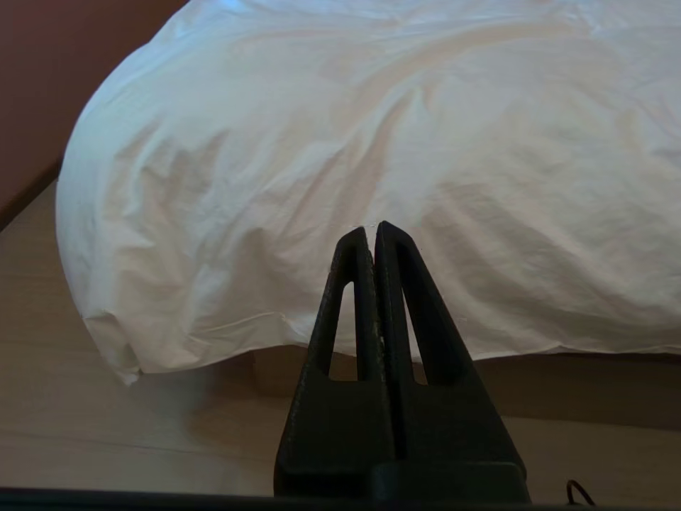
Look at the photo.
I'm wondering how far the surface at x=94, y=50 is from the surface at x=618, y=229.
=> ~71 inches
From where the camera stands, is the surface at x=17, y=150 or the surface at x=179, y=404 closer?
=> The surface at x=179, y=404
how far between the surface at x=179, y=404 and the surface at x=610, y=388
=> ~31 inches
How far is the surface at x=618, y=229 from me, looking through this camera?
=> ~18 inches
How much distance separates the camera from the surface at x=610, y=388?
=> ~31 inches
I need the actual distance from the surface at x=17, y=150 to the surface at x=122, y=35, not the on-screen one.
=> ~29 inches
